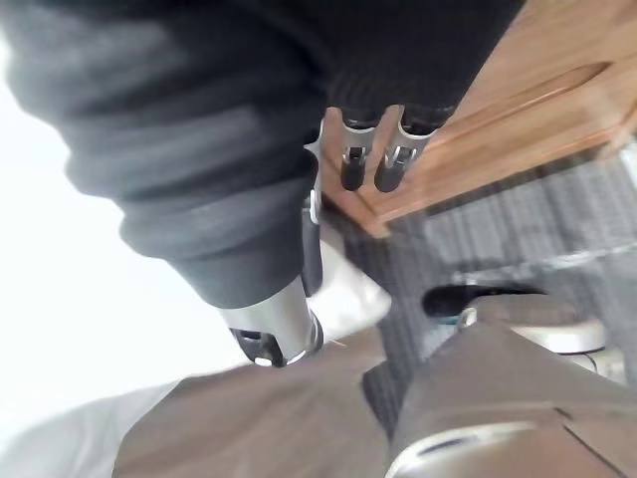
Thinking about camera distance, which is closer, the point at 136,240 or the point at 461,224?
the point at 136,240

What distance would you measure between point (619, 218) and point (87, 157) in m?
0.782

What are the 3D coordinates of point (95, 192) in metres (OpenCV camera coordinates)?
(-0.046, -0.012, 0.063)

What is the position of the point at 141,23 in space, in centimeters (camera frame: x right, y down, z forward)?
(-2.6, -3.4, 4.5)

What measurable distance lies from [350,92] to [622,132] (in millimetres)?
691

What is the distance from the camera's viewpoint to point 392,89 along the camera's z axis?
81mm

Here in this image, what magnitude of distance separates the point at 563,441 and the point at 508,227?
0.551m

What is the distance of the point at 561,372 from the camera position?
0.660 ft

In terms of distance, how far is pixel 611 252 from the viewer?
0.538m

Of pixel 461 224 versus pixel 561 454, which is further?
pixel 461 224

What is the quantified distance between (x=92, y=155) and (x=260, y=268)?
45 mm

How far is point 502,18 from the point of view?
0.216 ft

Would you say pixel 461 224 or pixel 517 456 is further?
pixel 461 224

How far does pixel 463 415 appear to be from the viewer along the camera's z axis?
0.427 feet

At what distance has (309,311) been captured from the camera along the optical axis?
0.421 ft

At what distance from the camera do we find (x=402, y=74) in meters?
0.076

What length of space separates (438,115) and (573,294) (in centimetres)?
63.4

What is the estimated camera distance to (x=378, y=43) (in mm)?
64

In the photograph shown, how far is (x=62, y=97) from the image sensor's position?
49 millimetres

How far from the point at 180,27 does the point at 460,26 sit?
0.056 m

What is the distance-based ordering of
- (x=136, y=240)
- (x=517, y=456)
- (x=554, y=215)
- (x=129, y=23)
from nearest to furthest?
(x=129, y=23), (x=136, y=240), (x=517, y=456), (x=554, y=215)

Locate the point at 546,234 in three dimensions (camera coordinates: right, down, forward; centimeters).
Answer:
(45.3, -3.0, 58.0)

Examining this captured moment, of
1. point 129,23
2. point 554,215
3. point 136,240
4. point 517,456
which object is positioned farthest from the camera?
point 554,215
